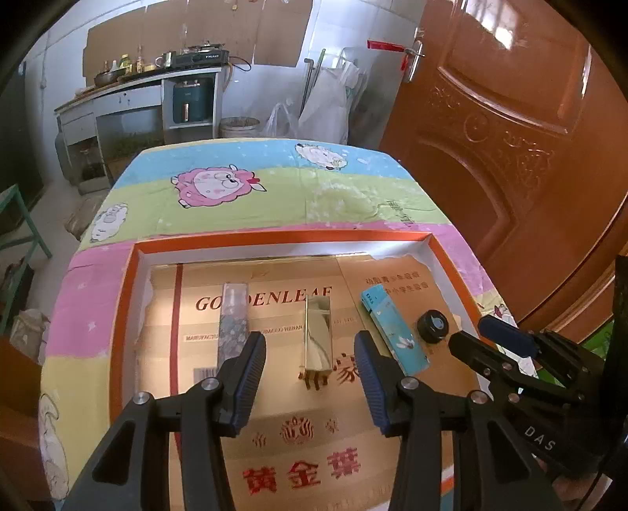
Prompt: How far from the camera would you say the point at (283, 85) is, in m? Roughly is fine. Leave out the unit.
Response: 1.37

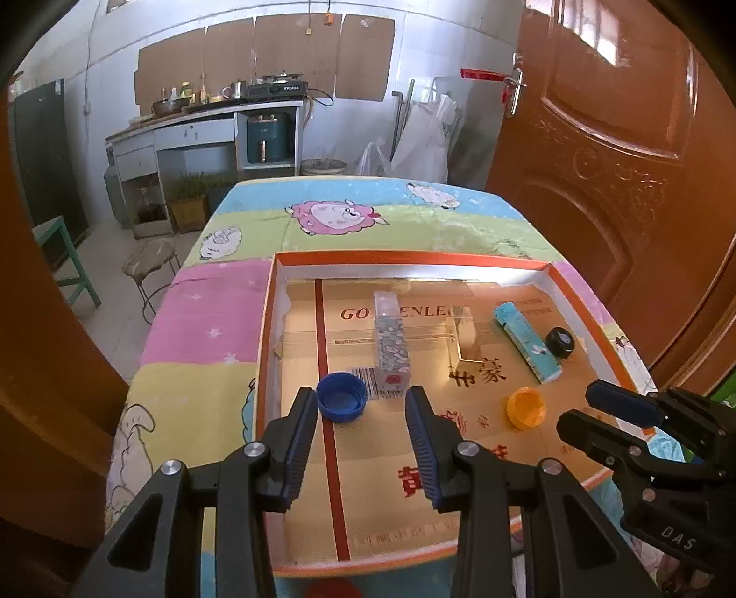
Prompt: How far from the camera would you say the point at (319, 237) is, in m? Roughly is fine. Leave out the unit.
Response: 0.32

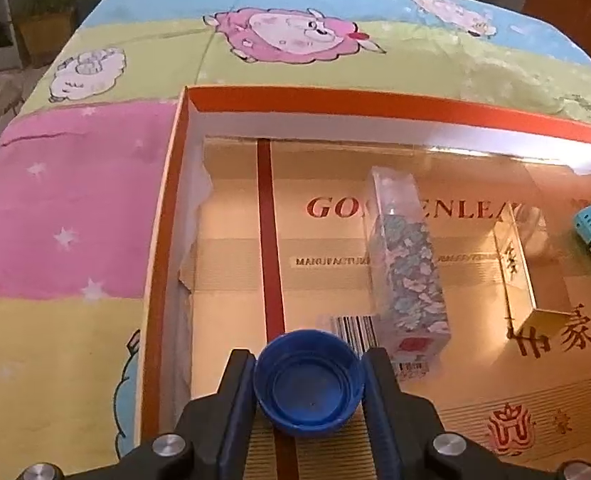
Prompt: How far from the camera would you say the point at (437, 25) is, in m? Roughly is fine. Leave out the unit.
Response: 0.35

